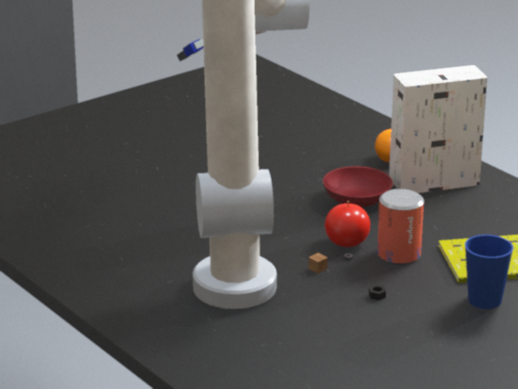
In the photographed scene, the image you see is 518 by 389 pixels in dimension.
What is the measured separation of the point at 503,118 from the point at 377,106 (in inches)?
17.39

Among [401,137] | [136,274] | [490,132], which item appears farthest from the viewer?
[490,132]

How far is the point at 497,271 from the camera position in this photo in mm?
2511

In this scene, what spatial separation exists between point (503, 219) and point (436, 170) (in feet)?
0.536

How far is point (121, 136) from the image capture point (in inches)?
123.79

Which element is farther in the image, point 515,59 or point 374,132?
point 515,59

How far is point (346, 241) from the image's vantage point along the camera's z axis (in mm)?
2704

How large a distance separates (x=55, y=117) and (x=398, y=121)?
0.757m

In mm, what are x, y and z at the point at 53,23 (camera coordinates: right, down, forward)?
(-607, -504, 4676)

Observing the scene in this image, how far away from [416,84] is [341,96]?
1.703ft

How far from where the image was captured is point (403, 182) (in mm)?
2903

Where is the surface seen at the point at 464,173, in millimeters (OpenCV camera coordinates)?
(381, -38, 2931)

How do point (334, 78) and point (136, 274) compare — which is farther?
point (334, 78)

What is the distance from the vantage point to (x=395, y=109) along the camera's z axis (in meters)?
2.881

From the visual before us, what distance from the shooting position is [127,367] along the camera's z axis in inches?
96.05

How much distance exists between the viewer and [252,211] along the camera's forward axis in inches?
97.96

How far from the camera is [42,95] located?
4743 mm
